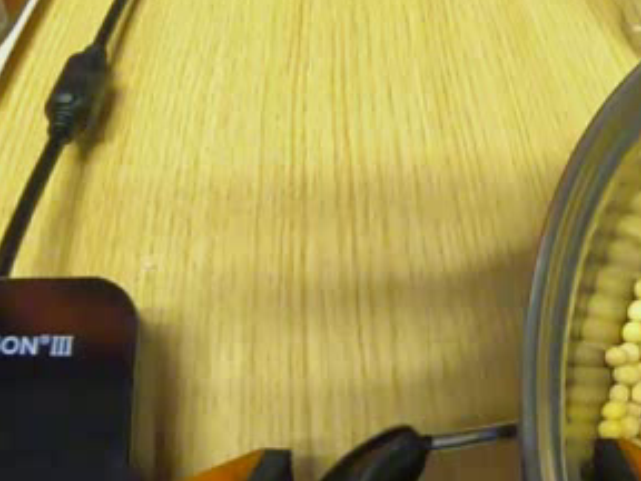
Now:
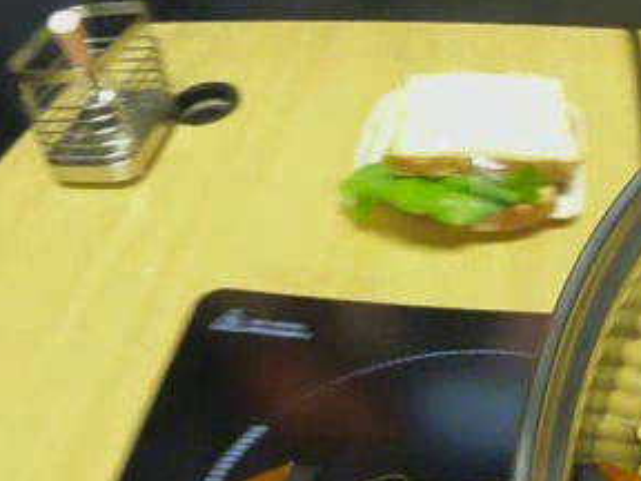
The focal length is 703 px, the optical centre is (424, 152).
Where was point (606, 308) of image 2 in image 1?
moved
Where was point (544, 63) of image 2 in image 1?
out of view
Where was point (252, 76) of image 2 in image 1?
out of view
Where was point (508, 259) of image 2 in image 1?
out of view
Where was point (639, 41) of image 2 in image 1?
out of view
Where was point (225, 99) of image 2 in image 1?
out of view
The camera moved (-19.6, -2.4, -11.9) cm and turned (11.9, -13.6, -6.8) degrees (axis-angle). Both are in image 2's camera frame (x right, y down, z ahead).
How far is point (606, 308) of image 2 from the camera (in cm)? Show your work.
Match in image 1: it moved, so can't triangulate
Depth by eye ≈ 14.5 cm
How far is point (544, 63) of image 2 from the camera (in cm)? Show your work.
Match in image 1: out of view, so can't triangulate
Depth by eye ≈ 53.7 cm
